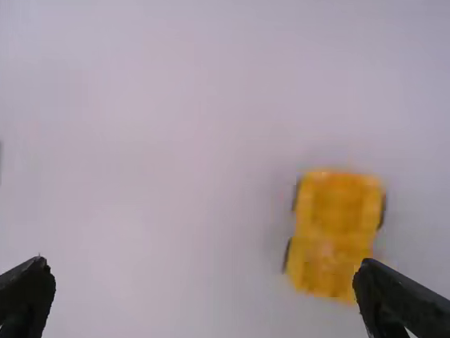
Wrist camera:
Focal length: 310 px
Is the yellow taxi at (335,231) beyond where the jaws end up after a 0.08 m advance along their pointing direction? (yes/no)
Yes.
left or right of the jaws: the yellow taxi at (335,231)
Right.
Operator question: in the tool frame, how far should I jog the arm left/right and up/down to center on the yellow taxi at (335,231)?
0.096 m to the right / 0.070 m down.
